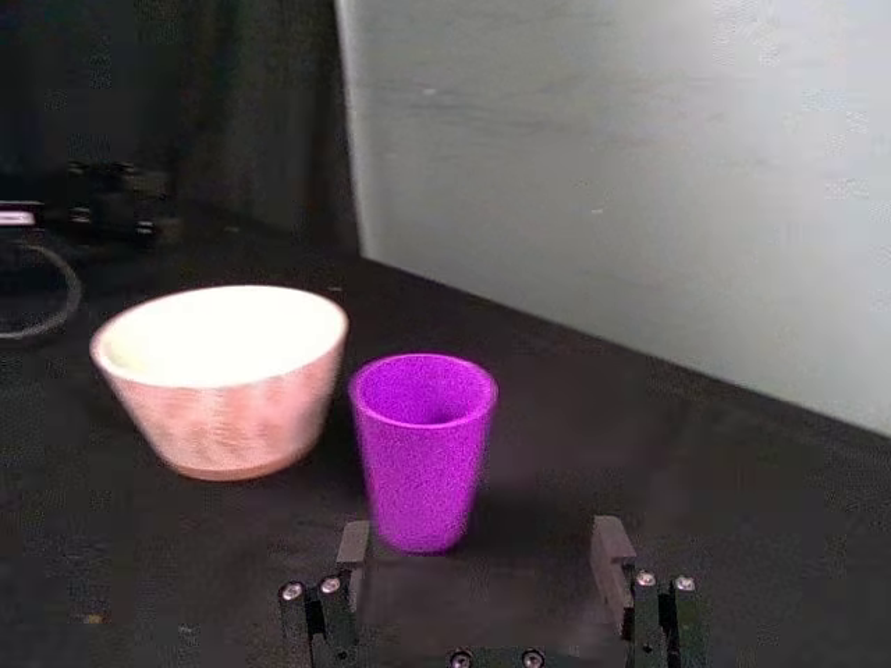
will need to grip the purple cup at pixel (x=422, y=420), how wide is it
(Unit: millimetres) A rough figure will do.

Roughly 58 mm.

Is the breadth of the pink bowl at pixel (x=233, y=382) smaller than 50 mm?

No.

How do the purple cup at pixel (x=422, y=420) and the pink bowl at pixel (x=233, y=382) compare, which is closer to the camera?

The pink bowl.

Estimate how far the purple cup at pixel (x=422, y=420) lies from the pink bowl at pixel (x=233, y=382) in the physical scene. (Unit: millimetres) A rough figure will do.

Roughly 99 mm.

